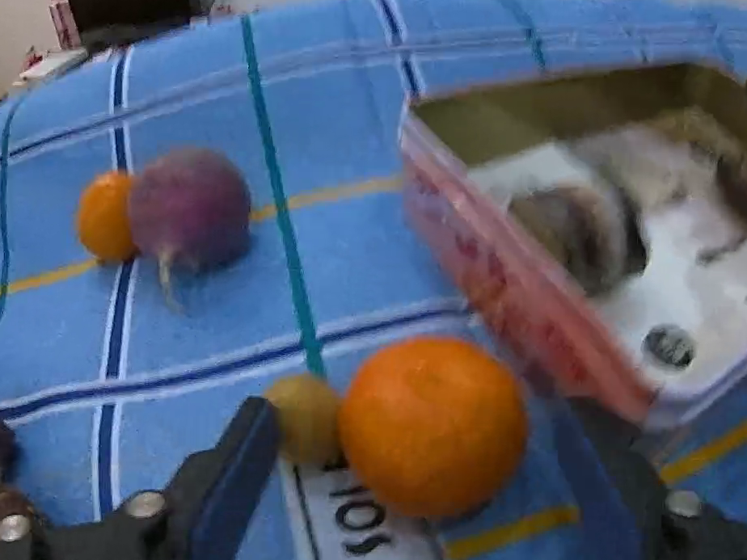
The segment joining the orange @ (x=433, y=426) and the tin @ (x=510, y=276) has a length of 0.05 m.
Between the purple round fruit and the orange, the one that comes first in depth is the orange.
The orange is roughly 0.04 m across.
